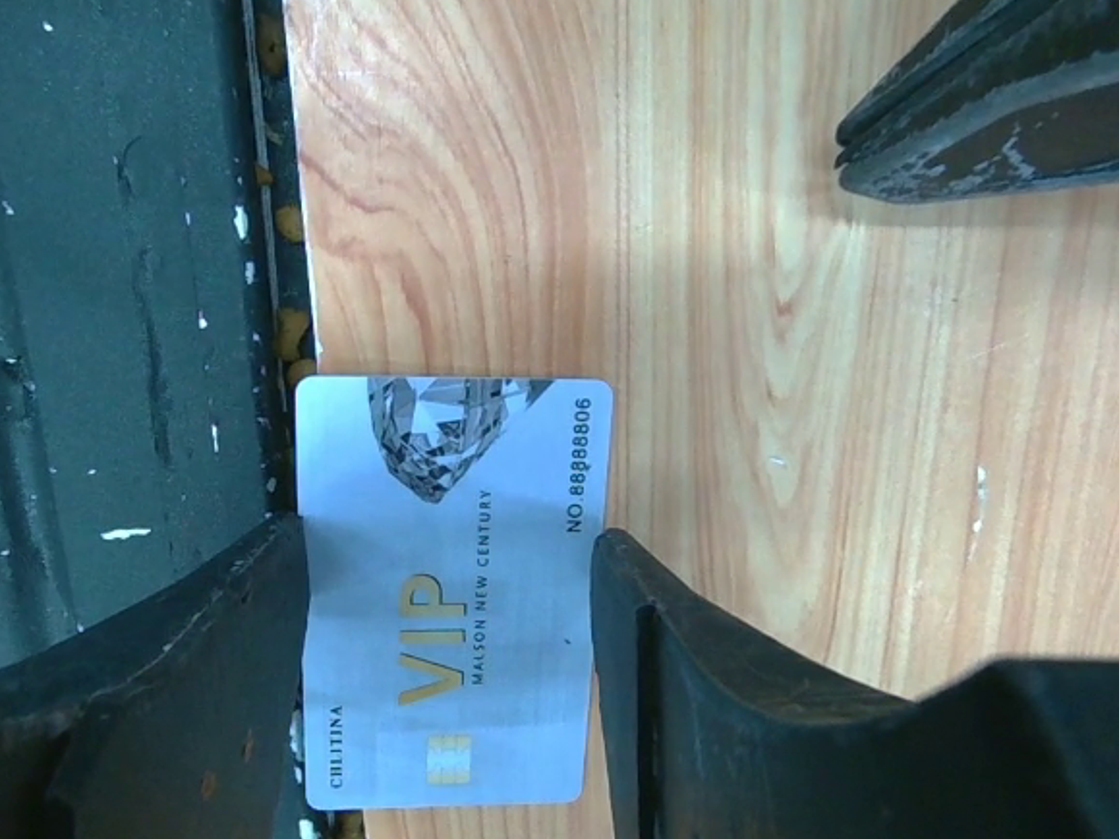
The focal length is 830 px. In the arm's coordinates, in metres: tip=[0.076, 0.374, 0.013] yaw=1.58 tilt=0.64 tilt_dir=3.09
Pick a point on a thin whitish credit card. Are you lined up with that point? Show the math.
Thin whitish credit card: pixel (453, 466)
Where the gripper would land if lowered straight down: (449, 538)
Gap right in the image ≈ 0.001 m
Gap up in the image ≈ 0.014 m
Image right, in the arm's axes = (cos(yaw), sin(yaw)) = (cos(1.58), sin(1.58)) = (-0.009, 1.000)
Image up, in the arm's axes = (-sin(yaw), cos(yaw)) = (-1.000, -0.009)
Move = gap right · image right + gap up · image up = 0.001 · (-0.009, 1.000) + 0.014 · (-1.000, -0.009) = (-0.014, 0.001) m
New position = tip + move = (0.076, 0.374) + (-0.014, 0.001) = (0.062, 0.375) m
Distance to move = √((-0.014)² + 0.001²) = 0.014 m
Lined up (within 0.02 m)? 0.014 < 0.02, so yes
